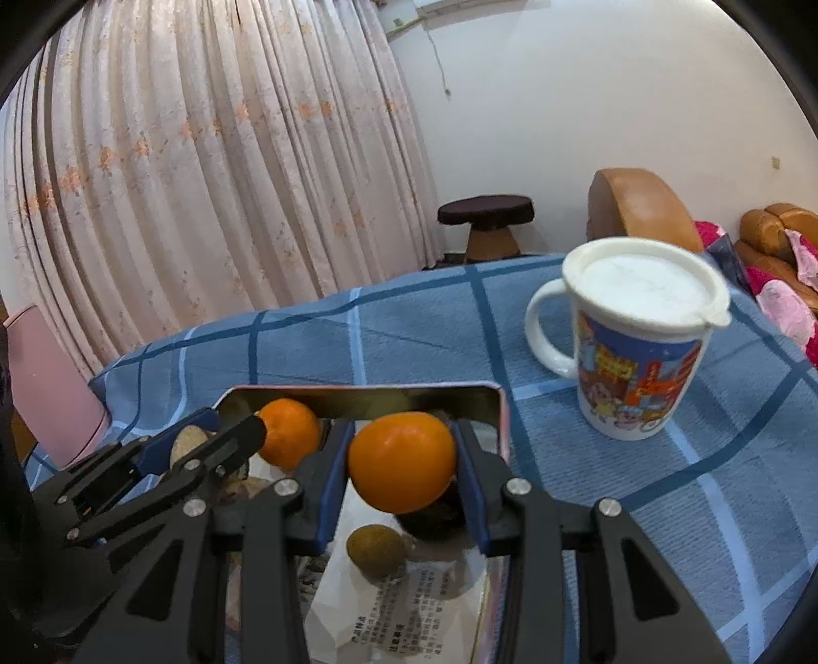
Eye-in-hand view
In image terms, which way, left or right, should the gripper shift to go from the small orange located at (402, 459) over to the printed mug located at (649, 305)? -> right
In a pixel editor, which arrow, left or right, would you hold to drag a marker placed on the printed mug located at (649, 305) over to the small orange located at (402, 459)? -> left
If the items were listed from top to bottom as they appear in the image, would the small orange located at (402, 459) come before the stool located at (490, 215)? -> no
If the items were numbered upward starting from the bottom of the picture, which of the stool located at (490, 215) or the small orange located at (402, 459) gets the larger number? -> the stool
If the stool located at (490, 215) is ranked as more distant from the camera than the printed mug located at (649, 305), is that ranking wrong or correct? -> correct
